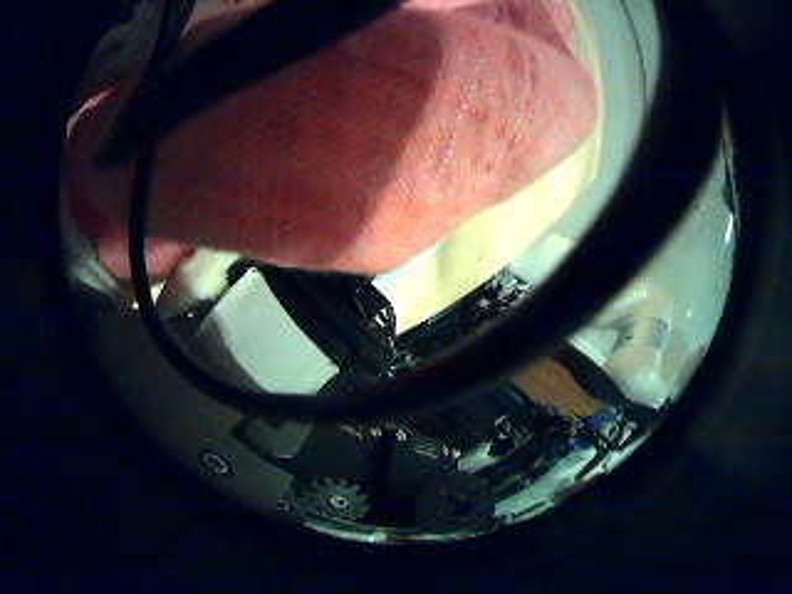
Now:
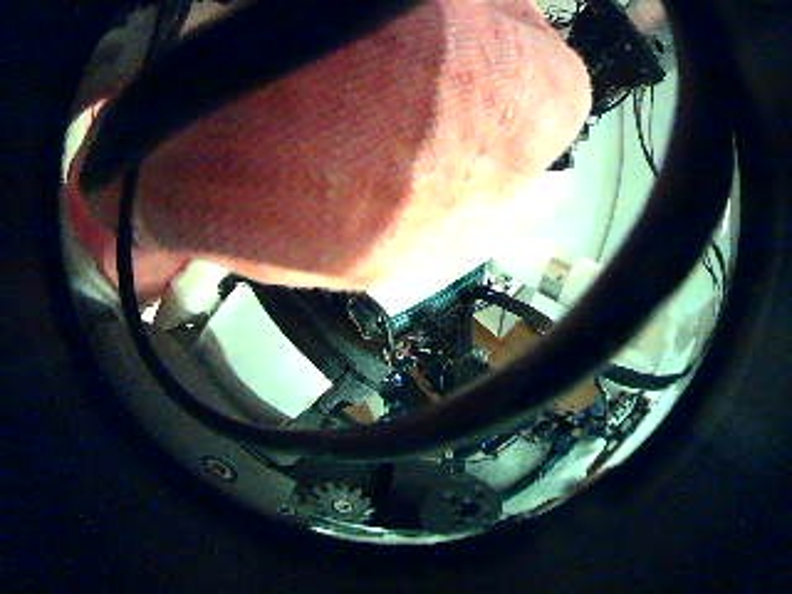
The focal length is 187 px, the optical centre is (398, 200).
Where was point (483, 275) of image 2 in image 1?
[494, 278]
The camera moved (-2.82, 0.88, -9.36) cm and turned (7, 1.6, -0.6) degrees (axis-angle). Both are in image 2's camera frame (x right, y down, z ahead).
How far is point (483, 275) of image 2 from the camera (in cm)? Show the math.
Match in image 1: (494, 278)
Lens distortion: too large to triangulate
Estimated depth ≈ 37.6 cm
